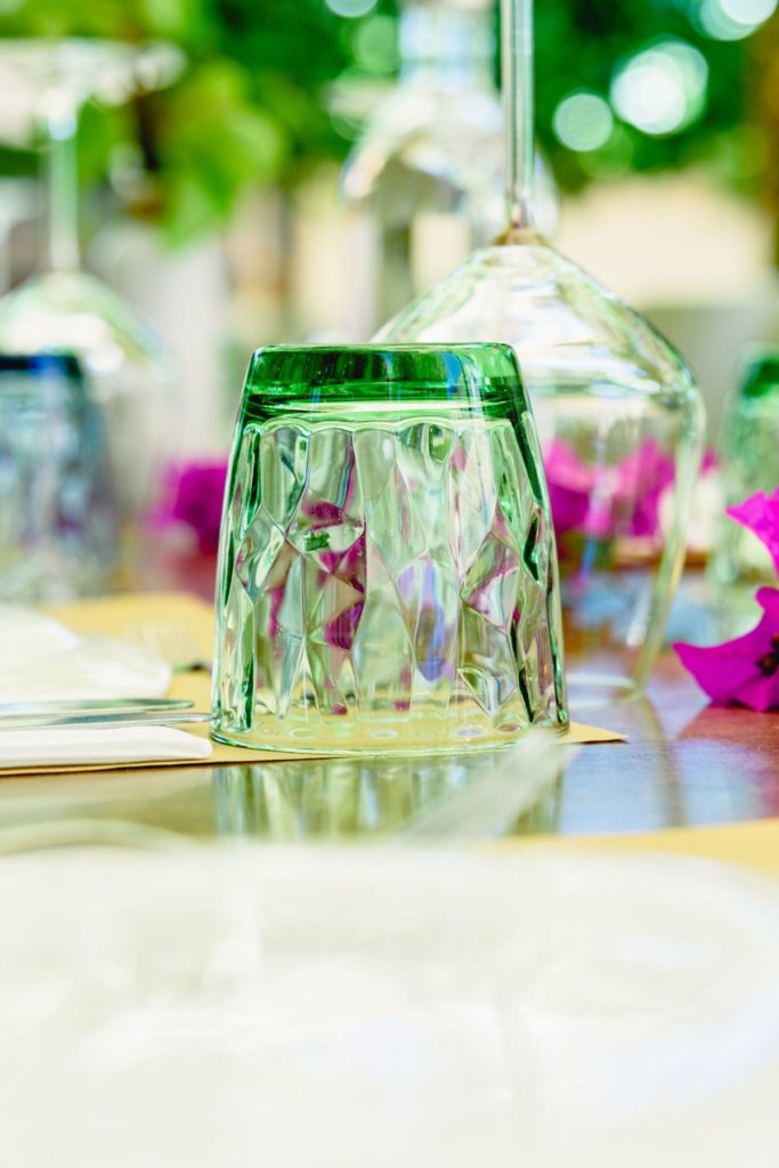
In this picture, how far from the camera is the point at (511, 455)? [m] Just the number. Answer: 0.660
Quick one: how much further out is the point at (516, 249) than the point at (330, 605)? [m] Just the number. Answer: 0.102
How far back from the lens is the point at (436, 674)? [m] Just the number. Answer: 0.643
